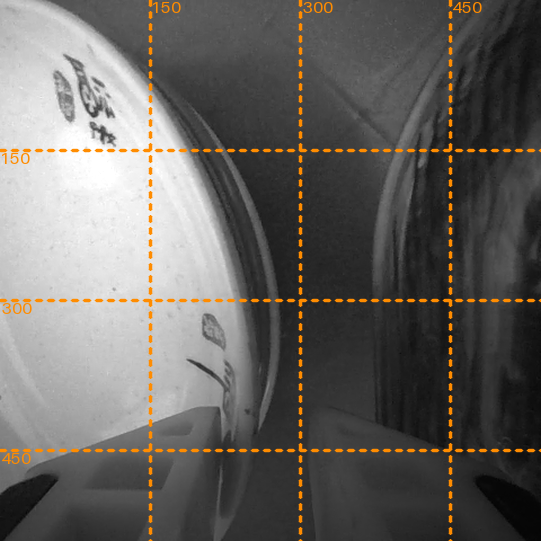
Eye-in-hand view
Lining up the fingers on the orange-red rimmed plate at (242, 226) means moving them 0.5cm to the left and 3.9cm up.
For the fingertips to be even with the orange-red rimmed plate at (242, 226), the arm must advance 1.7cm.
